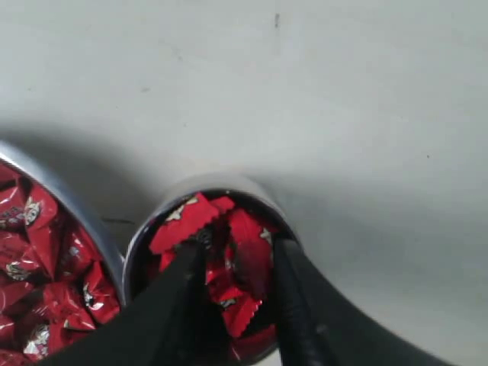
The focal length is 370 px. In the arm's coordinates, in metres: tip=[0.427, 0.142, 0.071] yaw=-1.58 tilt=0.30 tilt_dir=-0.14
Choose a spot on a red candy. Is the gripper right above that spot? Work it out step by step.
Red candy: at (101, 299)
Where the gripper would land: (240, 261)
Offset right in the image ≈ -0.066 m
Offset up in the image ≈ -0.039 m
Image right, in the arm's axes = (cos(yaw), sin(yaw)) = (cos(-1.58), sin(-1.58)) = (-0.009, -1.000)
Image up, in the arm's axes = (-sin(yaw), cos(yaw)) = (1.000, -0.009)
Move = offset right × image right + offset up × image up = -0.066 × (-0.009, -1.000) + (-0.039) × (1.000, -0.009) = (-0.038, 0.066) m
Goal = tip + move = (0.427, 0.142) + (-0.038, 0.066) = (0.389, 0.208) m
Length of the move = √((-0.038)² + 0.066²) = 0.076 m
Lined up (within 0.02 m)? 0.076 ≥ 0.02, so no
